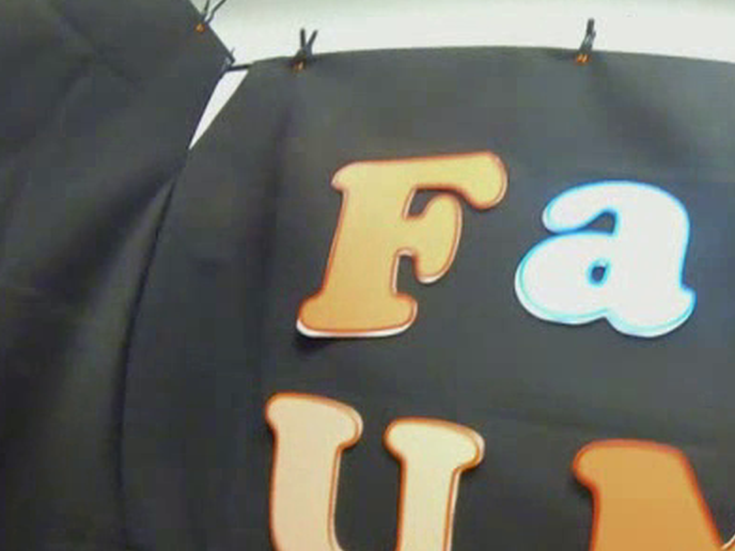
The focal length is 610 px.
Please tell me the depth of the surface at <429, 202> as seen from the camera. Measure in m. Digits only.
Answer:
0.485
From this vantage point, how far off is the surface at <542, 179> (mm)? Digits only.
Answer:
423
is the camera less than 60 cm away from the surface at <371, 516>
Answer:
Yes
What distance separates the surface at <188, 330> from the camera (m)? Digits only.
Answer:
0.641
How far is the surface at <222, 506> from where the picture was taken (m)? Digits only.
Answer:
0.565
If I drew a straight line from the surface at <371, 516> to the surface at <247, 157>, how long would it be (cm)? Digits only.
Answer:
40.9
